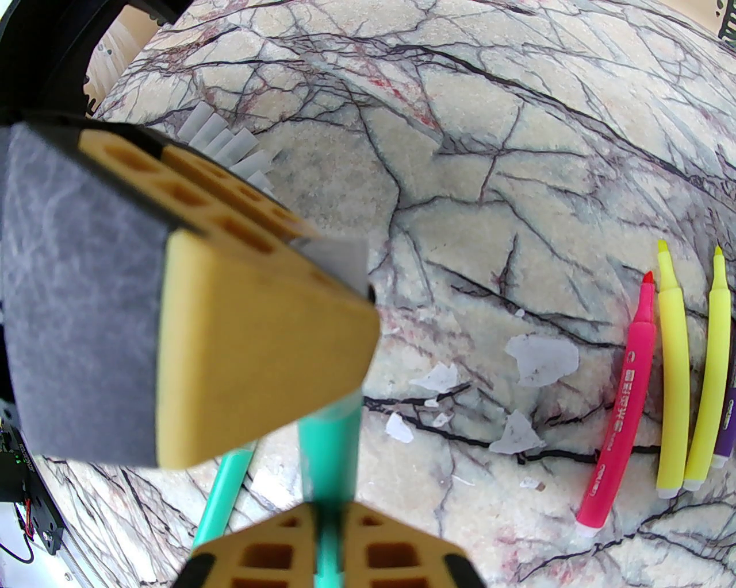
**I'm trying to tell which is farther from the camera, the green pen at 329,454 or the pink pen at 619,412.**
The pink pen

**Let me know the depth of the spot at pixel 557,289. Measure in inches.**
6.2 inches

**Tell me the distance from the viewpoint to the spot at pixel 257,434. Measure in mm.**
56 millimetres

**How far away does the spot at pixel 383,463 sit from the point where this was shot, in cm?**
17.0 centimetres

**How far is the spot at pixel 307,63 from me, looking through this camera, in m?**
0.262 metres

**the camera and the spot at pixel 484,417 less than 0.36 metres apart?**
Yes

